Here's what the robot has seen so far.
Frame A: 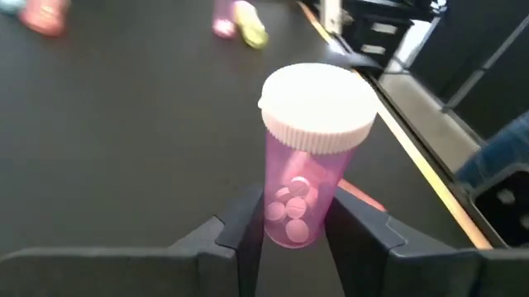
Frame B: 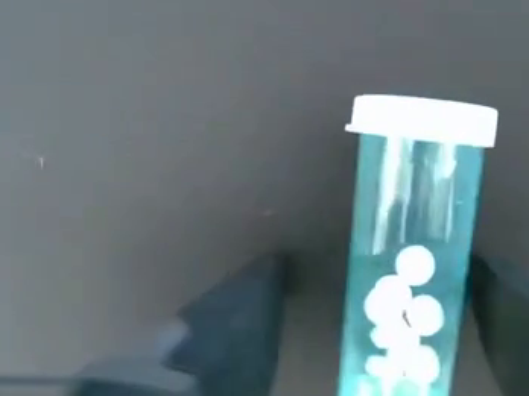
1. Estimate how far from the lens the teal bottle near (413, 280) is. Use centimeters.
Roughly 8.5 cm.
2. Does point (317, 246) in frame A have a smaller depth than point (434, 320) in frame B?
No.
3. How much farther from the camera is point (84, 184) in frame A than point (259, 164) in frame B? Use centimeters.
4.7 cm.
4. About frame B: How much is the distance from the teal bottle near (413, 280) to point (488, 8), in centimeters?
Roughly 6.4 cm.
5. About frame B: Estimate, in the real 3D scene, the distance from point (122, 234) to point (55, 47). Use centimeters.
Roughly 4.4 cm.
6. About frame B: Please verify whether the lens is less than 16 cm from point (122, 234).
Yes.
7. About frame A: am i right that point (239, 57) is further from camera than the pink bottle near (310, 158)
Yes.
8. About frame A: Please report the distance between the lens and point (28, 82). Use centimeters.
Roughly 20.8 cm.
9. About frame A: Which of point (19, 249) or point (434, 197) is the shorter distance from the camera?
Point (19, 249).
